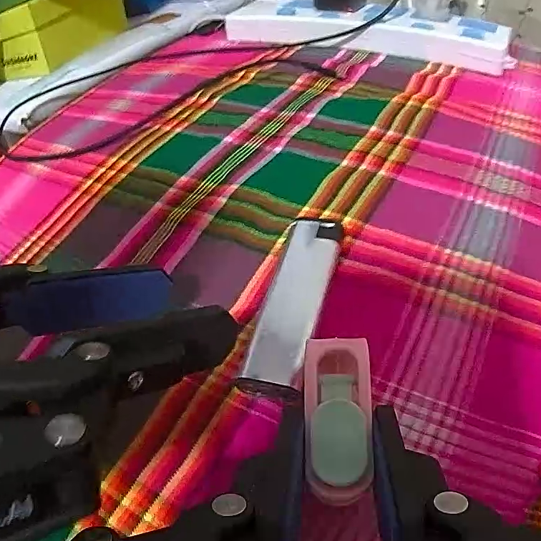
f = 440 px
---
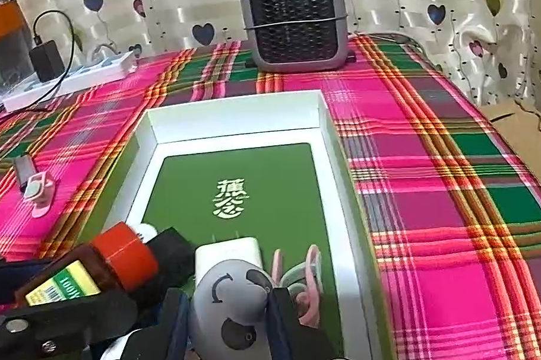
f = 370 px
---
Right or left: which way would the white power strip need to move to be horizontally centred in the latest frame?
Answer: right
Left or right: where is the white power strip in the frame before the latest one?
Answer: right
